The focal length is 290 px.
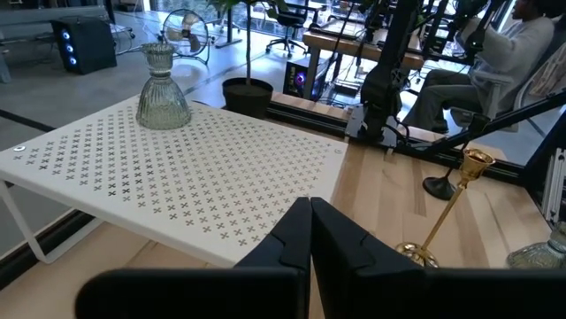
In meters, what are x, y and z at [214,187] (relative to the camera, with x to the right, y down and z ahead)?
(-0.069, 0.024, 0.281)

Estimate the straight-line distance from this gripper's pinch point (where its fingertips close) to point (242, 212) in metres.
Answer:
0.158

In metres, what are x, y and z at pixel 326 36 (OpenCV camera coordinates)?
(0.300, -0.900, 2.047)

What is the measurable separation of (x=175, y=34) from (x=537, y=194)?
4.128 m

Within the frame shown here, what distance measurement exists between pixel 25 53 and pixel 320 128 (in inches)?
168.28

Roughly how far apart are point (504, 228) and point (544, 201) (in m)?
0.154

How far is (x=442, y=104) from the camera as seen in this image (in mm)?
2296

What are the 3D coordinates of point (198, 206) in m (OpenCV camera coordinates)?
(-0.078, 0.039, 0.257)

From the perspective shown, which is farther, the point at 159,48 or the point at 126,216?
the point at 159,48

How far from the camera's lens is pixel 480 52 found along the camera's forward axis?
6.266 ft

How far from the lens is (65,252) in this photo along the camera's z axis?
0.376 metres

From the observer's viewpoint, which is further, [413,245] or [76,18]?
[76,18]

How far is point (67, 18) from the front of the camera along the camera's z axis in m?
3.055

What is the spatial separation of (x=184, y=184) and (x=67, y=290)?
0.211 metres

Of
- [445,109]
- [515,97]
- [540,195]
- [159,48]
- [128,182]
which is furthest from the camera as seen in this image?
[445,109]

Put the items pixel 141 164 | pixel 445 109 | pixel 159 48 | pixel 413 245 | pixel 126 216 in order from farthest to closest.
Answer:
1. pixel 445 109
2. pixel 413 245
3. pixel 159 48
4. pixel 141 164
5. pixel 126 216

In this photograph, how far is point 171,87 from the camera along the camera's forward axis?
0.357 m

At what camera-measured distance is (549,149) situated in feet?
2.004

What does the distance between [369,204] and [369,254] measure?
50.0 cm

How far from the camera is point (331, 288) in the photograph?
0.076 metres

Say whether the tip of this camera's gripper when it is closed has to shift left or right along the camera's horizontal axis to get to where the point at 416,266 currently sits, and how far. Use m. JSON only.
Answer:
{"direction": "right", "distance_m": 0.017}

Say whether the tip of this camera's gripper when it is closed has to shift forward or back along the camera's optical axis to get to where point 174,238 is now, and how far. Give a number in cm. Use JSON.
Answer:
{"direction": "forward", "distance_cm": 11.6}

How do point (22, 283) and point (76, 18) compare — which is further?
point (76, 18)

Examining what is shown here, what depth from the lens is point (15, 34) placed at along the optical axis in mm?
3043

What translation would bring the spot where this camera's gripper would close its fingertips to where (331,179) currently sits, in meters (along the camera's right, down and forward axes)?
(0.041, 0.000, 0.210)

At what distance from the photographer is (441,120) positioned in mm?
2389

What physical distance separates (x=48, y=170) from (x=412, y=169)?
0.657 m
